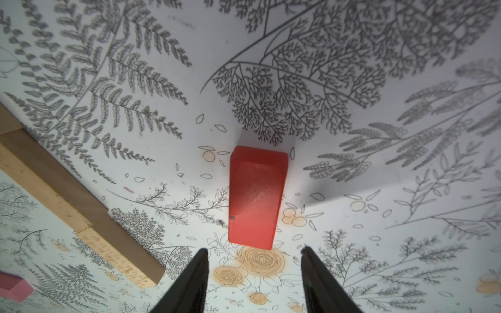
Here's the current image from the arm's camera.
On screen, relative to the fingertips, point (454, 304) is lower.
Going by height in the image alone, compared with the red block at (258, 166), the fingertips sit lower.
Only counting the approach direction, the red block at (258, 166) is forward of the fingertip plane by 0.015 m.
